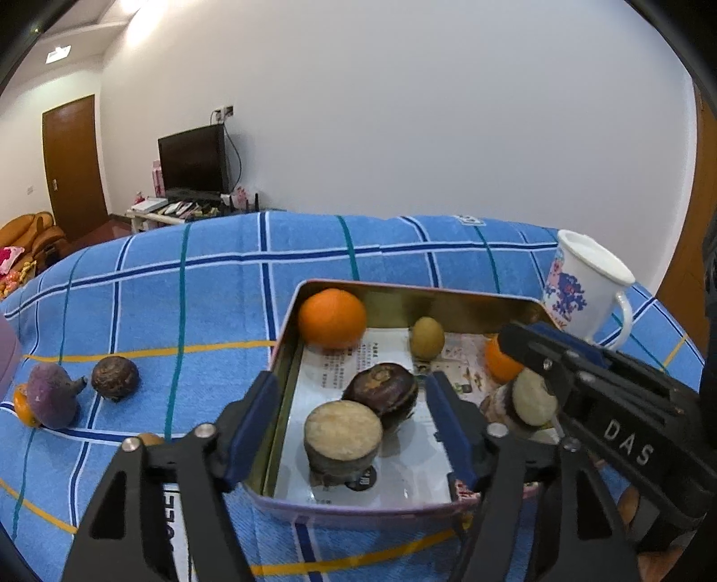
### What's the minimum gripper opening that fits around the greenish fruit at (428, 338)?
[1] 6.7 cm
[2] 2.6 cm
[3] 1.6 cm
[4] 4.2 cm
2

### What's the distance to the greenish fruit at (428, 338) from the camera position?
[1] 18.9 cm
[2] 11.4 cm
1

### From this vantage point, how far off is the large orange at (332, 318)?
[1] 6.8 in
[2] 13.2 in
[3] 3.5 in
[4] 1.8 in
1

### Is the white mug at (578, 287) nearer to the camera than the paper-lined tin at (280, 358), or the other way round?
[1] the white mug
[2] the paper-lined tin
2

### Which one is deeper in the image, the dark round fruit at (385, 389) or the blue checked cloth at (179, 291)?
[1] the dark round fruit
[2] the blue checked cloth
2

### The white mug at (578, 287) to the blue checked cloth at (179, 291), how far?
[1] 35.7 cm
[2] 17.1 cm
1

